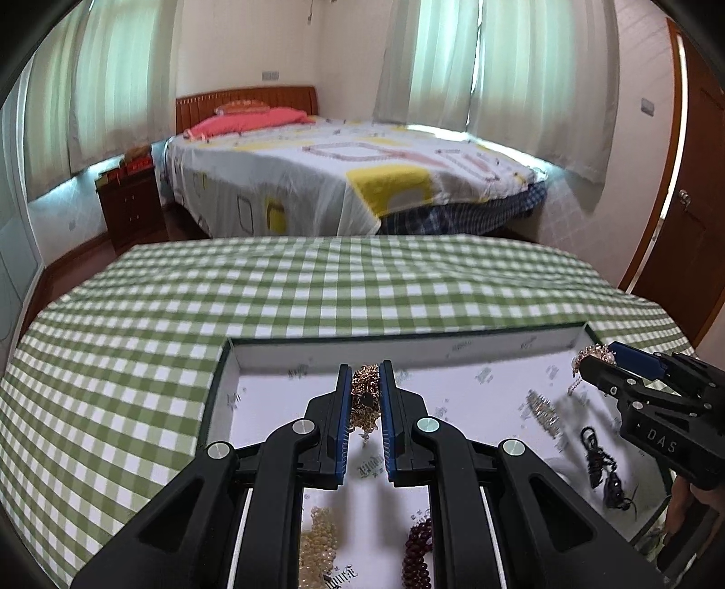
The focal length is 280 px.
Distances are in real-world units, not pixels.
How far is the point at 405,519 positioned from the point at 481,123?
183.8 centimetres

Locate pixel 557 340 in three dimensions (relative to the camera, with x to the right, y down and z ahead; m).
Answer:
(0.191, 0.038, 0.228)

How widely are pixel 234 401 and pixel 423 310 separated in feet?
0.622

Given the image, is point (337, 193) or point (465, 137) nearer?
point (337, 193)

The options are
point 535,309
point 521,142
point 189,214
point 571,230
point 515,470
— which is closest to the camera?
point 515,470

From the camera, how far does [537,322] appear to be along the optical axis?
0.884 ft

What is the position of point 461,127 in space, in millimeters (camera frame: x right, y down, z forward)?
(608, -1123, 1448)

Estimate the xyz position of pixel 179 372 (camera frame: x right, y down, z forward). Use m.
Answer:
(-0.158, 0.059, 0.191)

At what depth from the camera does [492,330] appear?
0.209 meters

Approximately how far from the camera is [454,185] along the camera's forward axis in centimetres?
62.9

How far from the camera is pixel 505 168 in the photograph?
3.399ft

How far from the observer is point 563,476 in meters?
0.135

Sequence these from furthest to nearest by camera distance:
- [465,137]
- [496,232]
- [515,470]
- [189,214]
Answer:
[189,214]
[465,137]
[496,232]
[515,470]

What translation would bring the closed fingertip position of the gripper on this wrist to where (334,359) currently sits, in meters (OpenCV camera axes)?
(-0.023, 0.007, 0.071)

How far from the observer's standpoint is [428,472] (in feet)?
0.203

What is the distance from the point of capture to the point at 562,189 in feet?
4.023

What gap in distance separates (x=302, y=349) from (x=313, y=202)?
14.56 inches

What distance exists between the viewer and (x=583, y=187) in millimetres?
1119

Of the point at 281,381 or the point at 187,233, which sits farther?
the point at 187,233

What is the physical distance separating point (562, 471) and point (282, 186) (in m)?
0.629

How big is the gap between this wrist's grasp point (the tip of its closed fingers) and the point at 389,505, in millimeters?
87

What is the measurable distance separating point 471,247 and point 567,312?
0.194m

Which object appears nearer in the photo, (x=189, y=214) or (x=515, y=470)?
(x=515, y=470)

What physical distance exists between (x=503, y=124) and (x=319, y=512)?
5.856 feet

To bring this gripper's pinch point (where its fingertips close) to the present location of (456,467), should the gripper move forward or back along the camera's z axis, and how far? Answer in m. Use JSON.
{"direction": "back", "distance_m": 0.074}

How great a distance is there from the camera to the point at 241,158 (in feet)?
2.100

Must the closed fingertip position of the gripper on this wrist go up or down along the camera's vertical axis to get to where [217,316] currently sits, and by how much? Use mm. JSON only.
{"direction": "up", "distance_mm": 21}
